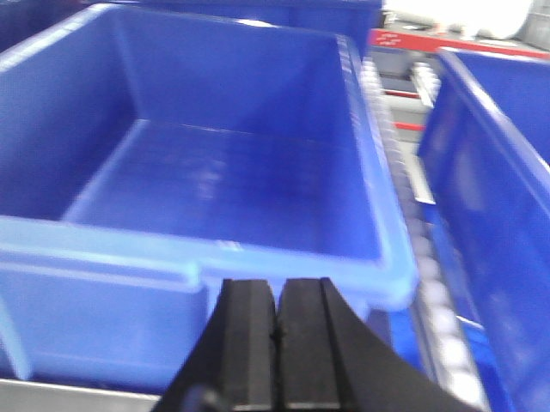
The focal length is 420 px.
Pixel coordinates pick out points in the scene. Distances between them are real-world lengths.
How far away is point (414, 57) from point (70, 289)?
3.729 ft

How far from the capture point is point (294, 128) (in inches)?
26.96

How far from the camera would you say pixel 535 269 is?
13.97 inches

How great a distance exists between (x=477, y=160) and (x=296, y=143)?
28.1 cm

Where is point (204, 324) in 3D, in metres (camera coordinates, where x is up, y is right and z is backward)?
(-0.085, -0.046, -0.273)

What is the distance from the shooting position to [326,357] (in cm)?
8.2

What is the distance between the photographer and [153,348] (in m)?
0.291

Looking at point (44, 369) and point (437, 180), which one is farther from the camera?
point (437, 180)

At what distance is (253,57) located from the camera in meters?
0.628

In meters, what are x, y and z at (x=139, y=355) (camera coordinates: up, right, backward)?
(-0.114, -0.094, -0.297)

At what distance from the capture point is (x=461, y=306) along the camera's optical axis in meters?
0.466

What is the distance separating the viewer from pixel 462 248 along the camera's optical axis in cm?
49.6

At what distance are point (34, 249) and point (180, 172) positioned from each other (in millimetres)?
364

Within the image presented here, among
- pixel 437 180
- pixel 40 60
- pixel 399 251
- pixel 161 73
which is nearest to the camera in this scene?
pixel 399 251

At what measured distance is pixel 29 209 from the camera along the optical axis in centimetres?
45.7

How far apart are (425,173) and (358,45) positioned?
0.810 feet

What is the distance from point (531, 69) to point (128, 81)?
1.942 feet

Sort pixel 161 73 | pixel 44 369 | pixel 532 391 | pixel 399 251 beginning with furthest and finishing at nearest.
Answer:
pixel 161 73 > pixel 532 391 > pixel 44 369 > pixel 399 251

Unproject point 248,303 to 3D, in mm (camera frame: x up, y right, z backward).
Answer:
(-26, -6, -98)

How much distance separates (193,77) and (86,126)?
17.5 centimetres

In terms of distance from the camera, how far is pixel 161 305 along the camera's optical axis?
0.260 m

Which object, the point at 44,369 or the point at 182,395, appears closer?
the point at 182,395

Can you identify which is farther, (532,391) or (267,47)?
(267,47)
